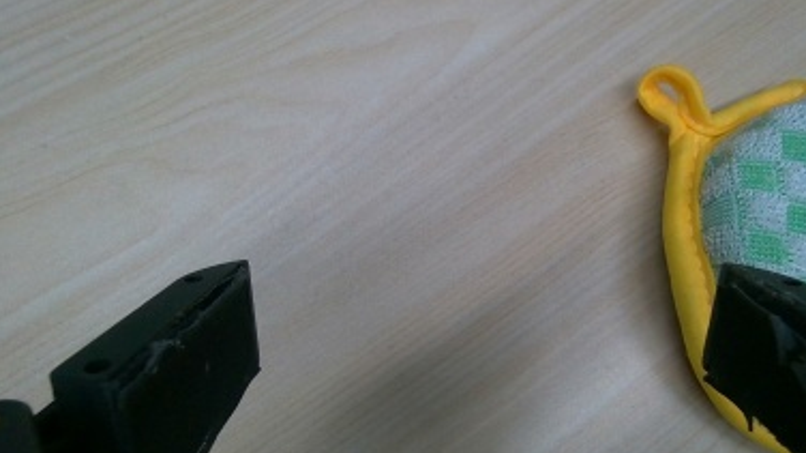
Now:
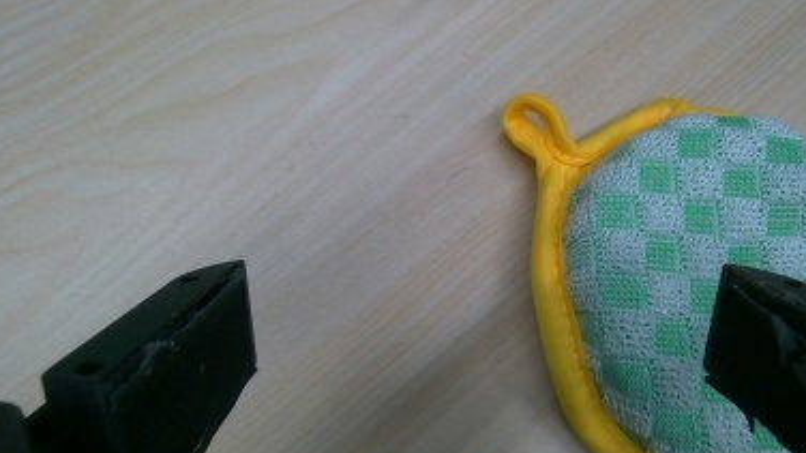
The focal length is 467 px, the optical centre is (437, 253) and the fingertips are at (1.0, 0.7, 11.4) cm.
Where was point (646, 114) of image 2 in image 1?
[775, 94]
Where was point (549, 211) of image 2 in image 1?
[683, 175]
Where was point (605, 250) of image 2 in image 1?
[749, 208]
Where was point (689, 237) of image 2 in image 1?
out of view
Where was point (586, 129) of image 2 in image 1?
[714, 105]
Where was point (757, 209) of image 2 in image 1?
out of view
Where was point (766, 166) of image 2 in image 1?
out of view
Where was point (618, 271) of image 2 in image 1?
[760, 229]
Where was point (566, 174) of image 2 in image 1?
[700, 143]
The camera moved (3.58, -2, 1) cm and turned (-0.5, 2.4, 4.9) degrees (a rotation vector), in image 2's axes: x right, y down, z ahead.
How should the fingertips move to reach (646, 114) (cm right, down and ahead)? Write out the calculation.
Same point in image 1: (775, 94)
Lens distortion: small
With the camera's turn undone = (775, 94) rotated by (0.5, -2.4, -4.9) degrees = (733, 67)
Shift in x = 733 - 646 = 87 px
Pixels from centre = 733 - 437 = 296 px
Depth = (focal length * move right - pixels from centre * move ahead) / shift = (467 * 3.58 - 296 * 1) / 87 = (1671.86 - 296) / 87 = 1375.86 / 87 = 15.8 cm
Right of the camera = (x - centre x) * depth / focal length = (646 - 437) * 15.8 / 467 = 7.1 cm
Down from the camera = (y - centre y) * depth / focal length = (114 - 253) * 15.8 / 467 = -4.7 cm
Offset = (right, down, depth) - fingertips = (7.1, -4.7, 15.8) - (1.0, 0.7, 11.4) = (6.1, -5.4, 4.4) cm
If I closed now, would that point be between the fingertips? no
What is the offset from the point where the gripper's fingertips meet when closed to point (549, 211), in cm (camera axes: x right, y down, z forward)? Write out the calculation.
Same point in image 1: (683, 175)
Lens distortion: small
With the camera's turn undone = (683, 175) rotated by (0.5, -2.4, -4.9) degrees = (651, 153)
Shift in x = 651 - 549 = 102 px
Pixels from centre = 651 - 437 = 214 px
Depth = (focal length * move right - pixels from centre * move ahead) / shift = (467 * 3.58 - 214 * 1) / 102 = (1671.86 - 214) / 102 = 1457.86 / 102 = 14.3 cm
Right of the camera = (x - centre x) * depth / focal length = (549 - 437) * 14.3 / 467 = 3.4 cm
Down from the camera = (y - centre y) * depth / focal length = (211 - 253) * 14.3 / 467 = -1.3 cm
Offset = (right, down, depth) - fingertips = (3.4, -1.3, 14.3) - (1.0, 0.7, 11.4) = (2.4, -2.0, 2.9) cm
If I closed now, would that point be between the fingertips? no
